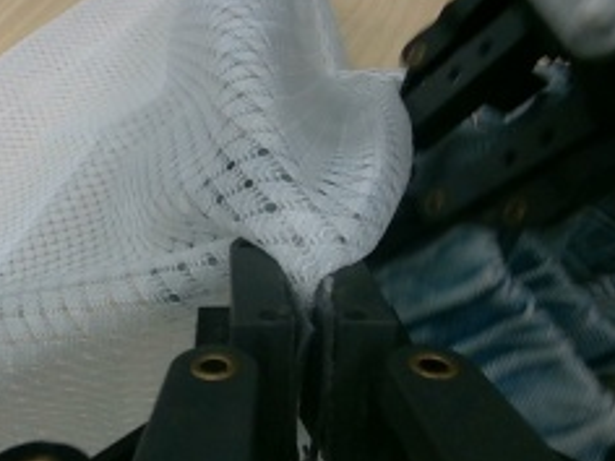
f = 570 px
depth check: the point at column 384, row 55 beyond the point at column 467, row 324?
Yes.
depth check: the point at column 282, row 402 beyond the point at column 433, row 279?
No.
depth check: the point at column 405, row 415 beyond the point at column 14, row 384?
No.
